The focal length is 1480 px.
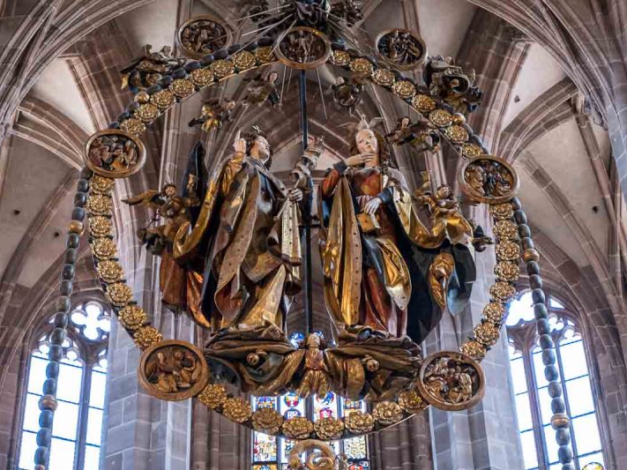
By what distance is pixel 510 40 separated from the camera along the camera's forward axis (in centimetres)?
1717

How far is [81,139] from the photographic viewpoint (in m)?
17.6

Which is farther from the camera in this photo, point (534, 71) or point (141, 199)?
point (534, 71)

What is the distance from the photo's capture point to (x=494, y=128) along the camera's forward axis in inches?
676

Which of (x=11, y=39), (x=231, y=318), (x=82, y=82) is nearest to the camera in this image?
(x=231, y=318)

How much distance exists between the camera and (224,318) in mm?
9164

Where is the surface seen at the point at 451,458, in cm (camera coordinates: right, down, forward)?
(138, 222, 1476)

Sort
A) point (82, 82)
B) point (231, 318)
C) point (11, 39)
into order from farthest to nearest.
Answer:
1. point (82, 82)
2. point (11, 39)
3. point (231, 318)

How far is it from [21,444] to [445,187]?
366 inches

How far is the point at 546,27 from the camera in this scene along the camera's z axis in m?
15.2

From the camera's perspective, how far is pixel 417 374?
897 centimetres

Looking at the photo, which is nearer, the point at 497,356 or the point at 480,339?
the point at 480,339

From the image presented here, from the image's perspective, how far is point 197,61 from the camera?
10.2 m

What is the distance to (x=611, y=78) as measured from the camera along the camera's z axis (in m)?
14.3

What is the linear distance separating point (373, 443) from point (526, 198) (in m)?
3.97

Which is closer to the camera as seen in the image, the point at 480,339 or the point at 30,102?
the point at 480,339

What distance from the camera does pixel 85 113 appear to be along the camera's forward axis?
17451mm

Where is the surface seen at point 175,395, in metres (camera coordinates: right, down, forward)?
(-0.82, 0.95, 8.80)

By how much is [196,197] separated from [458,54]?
8457mm

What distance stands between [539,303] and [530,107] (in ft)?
28.3

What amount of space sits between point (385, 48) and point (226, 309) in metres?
2.38

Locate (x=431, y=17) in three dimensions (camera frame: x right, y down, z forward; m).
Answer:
(1.39, -2.56, 17.42)

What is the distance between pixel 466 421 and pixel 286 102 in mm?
5291
